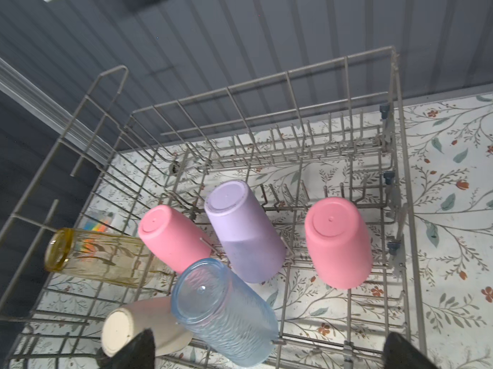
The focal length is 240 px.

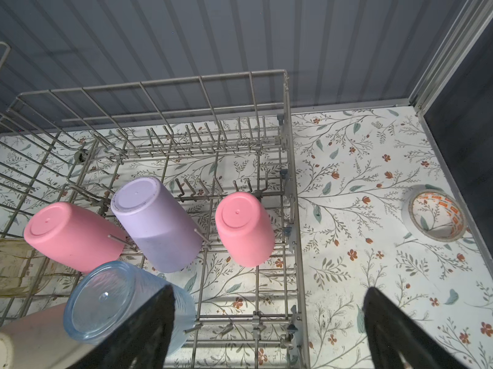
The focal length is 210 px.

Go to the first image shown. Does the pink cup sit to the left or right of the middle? Right.
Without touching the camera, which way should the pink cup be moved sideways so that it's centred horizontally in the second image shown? Right.
